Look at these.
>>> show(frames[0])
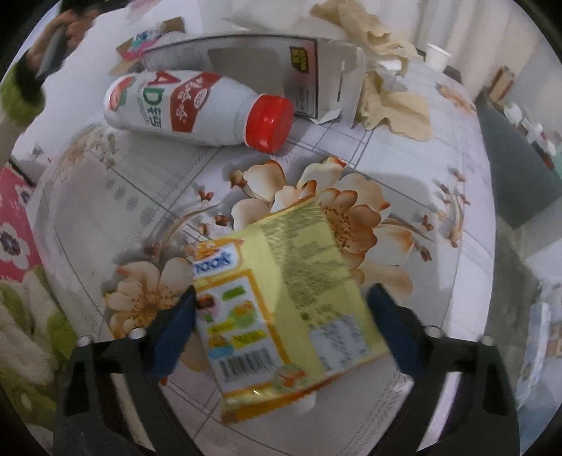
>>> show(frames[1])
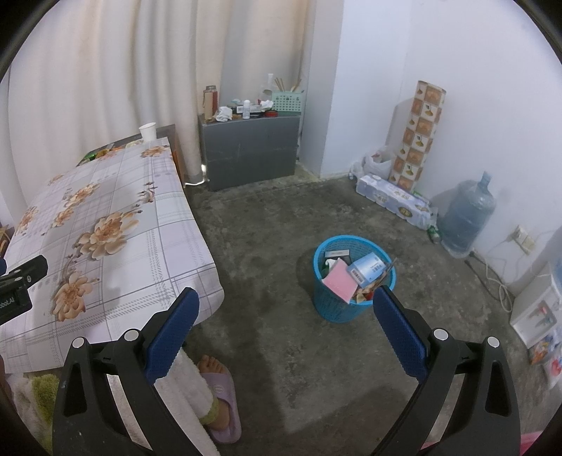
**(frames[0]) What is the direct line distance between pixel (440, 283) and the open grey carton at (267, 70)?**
~20.8 cm

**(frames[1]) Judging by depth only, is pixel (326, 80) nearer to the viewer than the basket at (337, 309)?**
no

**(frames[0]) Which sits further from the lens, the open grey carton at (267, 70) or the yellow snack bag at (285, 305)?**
the open grey carton

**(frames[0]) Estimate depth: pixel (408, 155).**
~16.7 cm

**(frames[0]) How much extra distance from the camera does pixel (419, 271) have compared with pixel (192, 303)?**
~2.0 cm

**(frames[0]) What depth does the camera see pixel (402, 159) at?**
~16.4 cm

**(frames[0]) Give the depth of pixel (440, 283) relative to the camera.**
~12.1 cm

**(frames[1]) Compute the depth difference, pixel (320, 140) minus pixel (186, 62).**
~46.8 cm

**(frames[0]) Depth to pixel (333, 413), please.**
~9.1 cm

